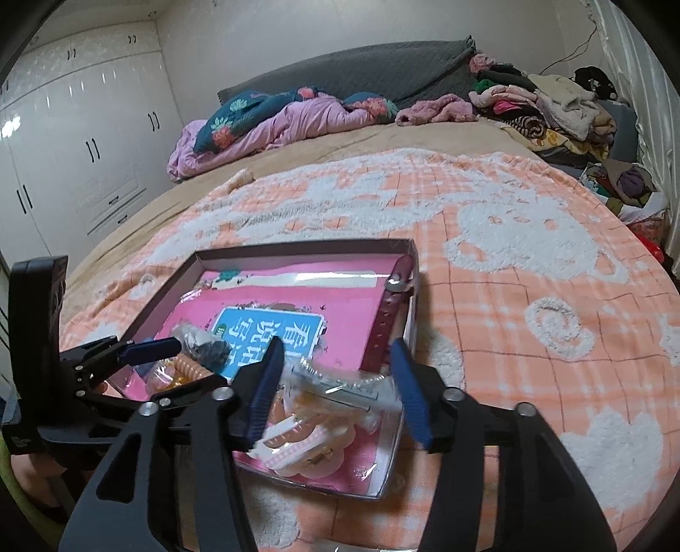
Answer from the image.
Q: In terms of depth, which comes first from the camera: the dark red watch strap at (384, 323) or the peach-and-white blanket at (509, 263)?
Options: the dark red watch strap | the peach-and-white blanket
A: the dark red watch strap
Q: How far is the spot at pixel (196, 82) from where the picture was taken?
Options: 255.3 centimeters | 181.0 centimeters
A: 181.0 centimeters
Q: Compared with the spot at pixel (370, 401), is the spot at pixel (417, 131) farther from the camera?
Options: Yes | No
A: Yes
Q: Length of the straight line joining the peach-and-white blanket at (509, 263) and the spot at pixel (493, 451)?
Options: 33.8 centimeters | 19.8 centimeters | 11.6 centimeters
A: 19.8 centimeters
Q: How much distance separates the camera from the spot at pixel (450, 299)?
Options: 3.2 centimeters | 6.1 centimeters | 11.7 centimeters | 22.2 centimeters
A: 22.2 centimeters
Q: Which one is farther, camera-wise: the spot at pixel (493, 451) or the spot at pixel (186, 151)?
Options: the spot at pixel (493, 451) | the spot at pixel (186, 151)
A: the spot at pixel (186, 151)
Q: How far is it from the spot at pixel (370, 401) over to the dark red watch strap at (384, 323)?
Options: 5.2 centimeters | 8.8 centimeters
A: 5.2 centimeters
